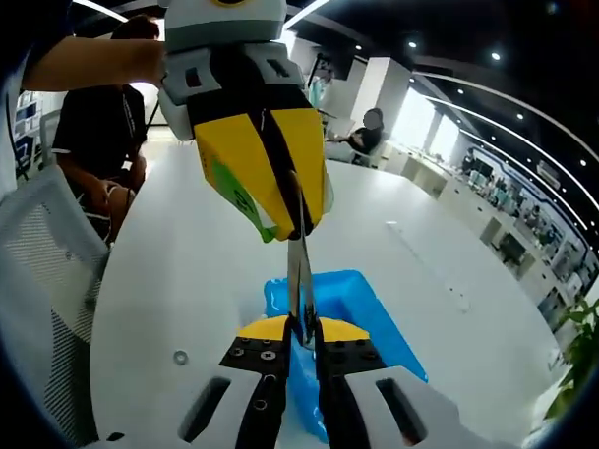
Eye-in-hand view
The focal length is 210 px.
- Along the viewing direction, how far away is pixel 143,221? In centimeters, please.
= 28
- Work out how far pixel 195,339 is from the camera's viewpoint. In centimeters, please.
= 17
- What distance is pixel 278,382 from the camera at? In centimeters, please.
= 6
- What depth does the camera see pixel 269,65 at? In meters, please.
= 0.09
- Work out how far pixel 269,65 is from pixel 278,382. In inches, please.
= 6
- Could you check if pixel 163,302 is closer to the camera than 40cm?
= yes
